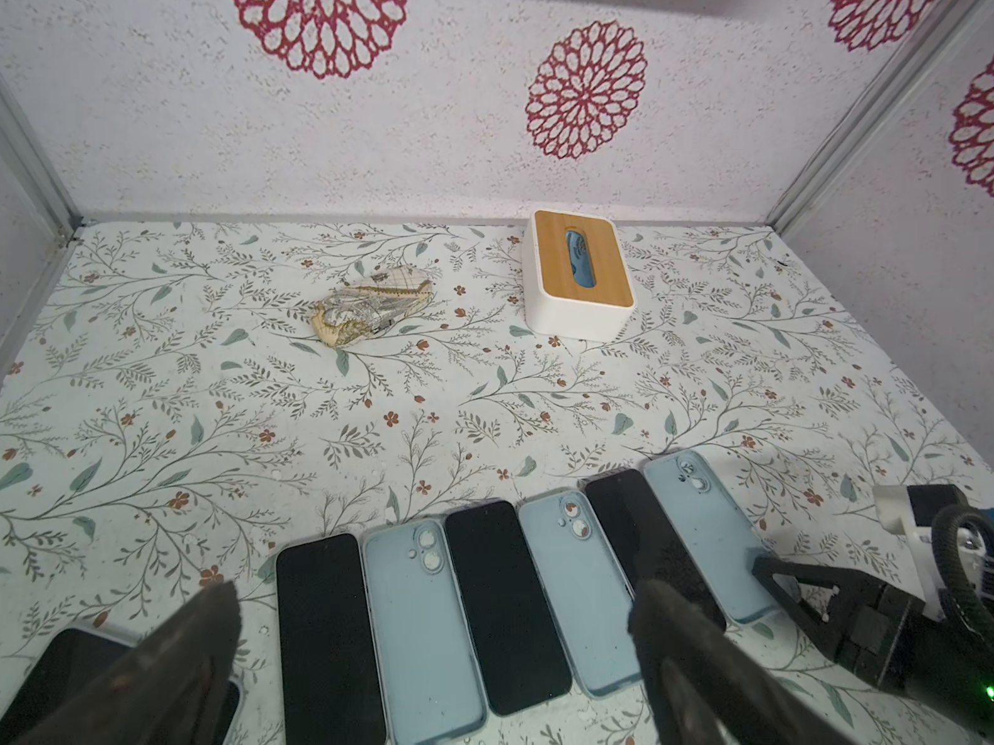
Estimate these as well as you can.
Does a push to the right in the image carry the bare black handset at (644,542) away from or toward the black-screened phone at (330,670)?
away from

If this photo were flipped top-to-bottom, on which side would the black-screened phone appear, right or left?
left

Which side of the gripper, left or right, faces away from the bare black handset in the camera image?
left

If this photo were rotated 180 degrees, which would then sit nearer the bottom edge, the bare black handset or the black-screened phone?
the bare black handset

